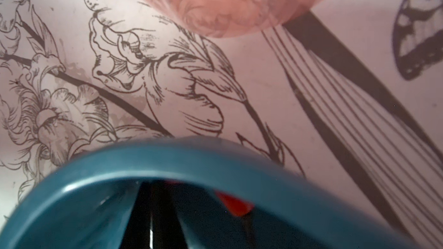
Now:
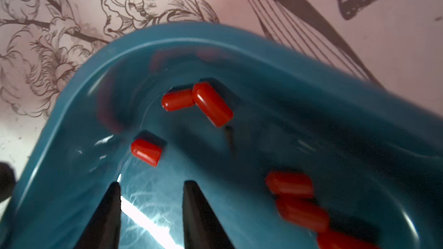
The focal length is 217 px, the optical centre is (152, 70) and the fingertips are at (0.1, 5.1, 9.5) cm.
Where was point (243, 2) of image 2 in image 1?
[265, 48]
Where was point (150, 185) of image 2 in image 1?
out of view
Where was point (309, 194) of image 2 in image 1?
out of view
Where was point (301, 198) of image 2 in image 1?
out of view
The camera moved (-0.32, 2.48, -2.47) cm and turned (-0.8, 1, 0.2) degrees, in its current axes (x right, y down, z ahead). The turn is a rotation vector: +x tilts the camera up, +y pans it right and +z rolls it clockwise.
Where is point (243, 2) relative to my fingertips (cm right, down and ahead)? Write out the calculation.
Same point in image 1: (265, 48)
Lens distortion: small
Corrected for the turn = (265, 48) rotated by (0.8, -1, -0.2) degrees = (260, 45)
Shift in y = 45 - 2 = 43 px
Pixels from centre = 45 - 70 = -25 px
Depth = (focal length · move down - pixels from centre · move ahead) / shift = (217 · 2.48 - (-25) · (-2.47)) / 43 = (538.16 - 61.75) / 43 = 476.41 / 43 = 11.1 cm
Right of the camera ≈ 4.7 cm
Down from the camera ≈ -3.3 cm
Offset = (right, down, depth) - fingertips = (4.7, -3.3, 11.1) - (0.1, 5.1, 9.5) = (4.6, -8.4, 1.6) cm
Between the fingers? no
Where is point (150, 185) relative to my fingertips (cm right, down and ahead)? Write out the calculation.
Same point in image 1: out of view, so can't triangulate
Estimated depth ≈ 12.7 cm
Right of the camera ≈ -0.1 cm
Down from the camera ≈ 6.3 cm
Offset = (right, down, depth) - fingertips = (-0.1, 6.3, 12.7) - (0.1, 5.1, 9.5) = (-0.2, 1.2, 3.2) cm
Between the fingers? no
